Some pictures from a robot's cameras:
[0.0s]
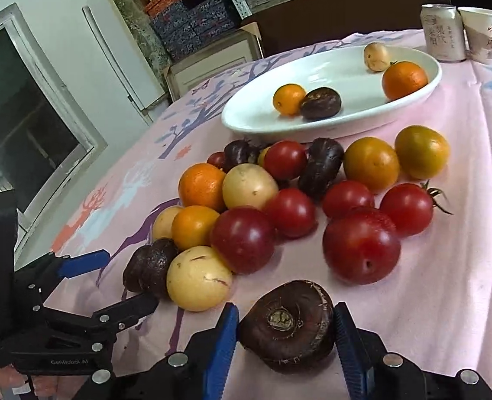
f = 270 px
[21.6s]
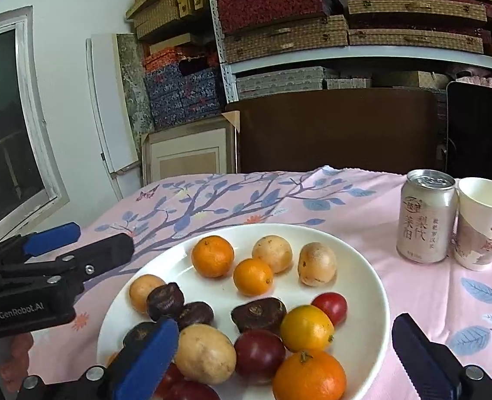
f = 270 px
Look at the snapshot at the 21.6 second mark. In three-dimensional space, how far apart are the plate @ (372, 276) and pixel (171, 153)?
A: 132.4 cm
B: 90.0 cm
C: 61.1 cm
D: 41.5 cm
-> A
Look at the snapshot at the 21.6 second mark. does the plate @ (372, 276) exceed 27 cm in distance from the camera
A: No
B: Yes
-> A
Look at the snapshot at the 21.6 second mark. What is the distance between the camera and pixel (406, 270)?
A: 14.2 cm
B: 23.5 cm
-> B
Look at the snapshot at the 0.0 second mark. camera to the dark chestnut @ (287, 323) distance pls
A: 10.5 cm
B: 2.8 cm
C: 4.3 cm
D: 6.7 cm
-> A
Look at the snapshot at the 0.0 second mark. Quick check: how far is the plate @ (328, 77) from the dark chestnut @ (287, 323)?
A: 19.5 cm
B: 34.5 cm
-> B
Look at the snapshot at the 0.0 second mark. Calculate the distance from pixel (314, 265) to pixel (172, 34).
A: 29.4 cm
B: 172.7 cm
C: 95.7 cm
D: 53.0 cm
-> B
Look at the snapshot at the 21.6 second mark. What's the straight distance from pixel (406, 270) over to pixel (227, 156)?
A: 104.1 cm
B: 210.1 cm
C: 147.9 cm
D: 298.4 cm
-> A
